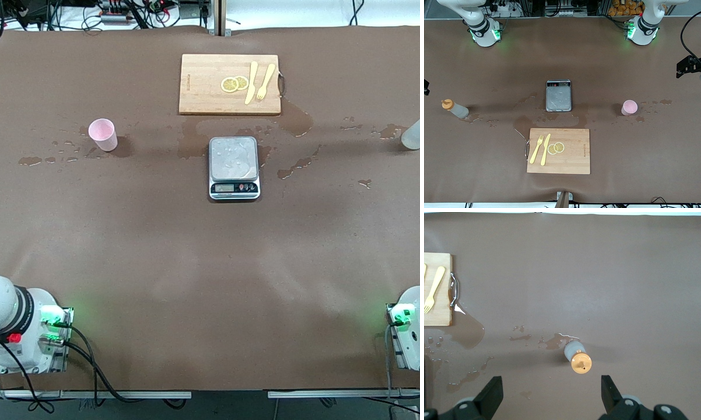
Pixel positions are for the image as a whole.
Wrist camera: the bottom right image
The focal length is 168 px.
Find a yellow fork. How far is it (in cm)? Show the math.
Location: (434, 288)
Opposite edges: (425, 313), (443, 266)
Apparent span = sqrt((443 - 425)**2 + (313 - 266)**2) = 50 px
Real span ~ 16.3 cm
Distance from the camera = focal length * real span / apparent span = 168 * 16.3 / 50 = 54.8 cm
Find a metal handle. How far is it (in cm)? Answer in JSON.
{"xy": [456, 289], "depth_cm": 55.7}
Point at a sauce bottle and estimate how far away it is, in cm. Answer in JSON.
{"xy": [578, 358], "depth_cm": 42.7}
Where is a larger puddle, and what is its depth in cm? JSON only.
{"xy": [469, 331], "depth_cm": 56.5}
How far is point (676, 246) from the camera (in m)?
0.607
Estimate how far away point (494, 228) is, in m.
0.569
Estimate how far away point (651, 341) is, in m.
0.604
